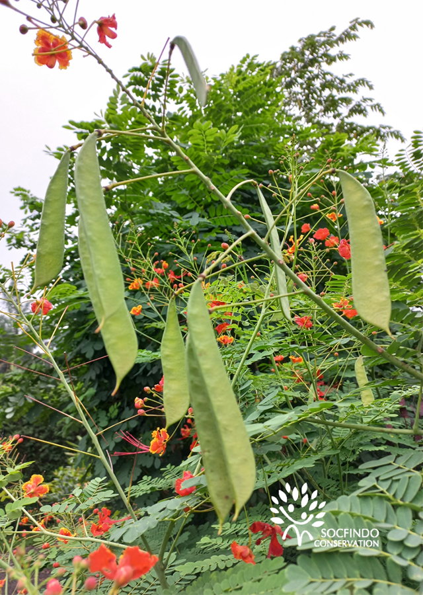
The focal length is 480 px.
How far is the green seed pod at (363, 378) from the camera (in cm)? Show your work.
Edges: (356, 359), (369, 403)
Physical span ~ 4.4 cm
Span in pixels = sqrt((369 - 356)**2 + (403 - 359)**2) = 46 px
Depth = focal length * physical span / span in pixels = 480 * 4.4 / 46 = 45.9 cm
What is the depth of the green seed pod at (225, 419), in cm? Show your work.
Edges: (194, 285), (239, 512)
Physical span ~ 11.9 cm
Span in pixels = sqrt((239 - 194)**2 + (512 - 285)**2) = 231 px
Depth = focal length * physical span / span in pixels = 480 * 11.9 / 231 = 24.7 cm
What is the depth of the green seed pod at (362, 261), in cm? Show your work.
Edges: (357, 180), (375, 326)
Physical span ~ 8.9 cm
Span in pixels = sqrt((375 - 357)**2 + (326 - 180)**2) = 147 px
Depth = focal length * physical span / span in pixels = 480 * 8.9 / 147 = 29.1 cm
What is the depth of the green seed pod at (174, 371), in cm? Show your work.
Edges: (168, 303), (179, 420)
Physical span ~ 7.6 cm
Span in pixels = sqrt((179 - 168)**2 + (420 - 303)**2) = 118 px
Depth = focal length * physical span / span in pixels = 480 * 7.6 / 118 = 30.9 cm
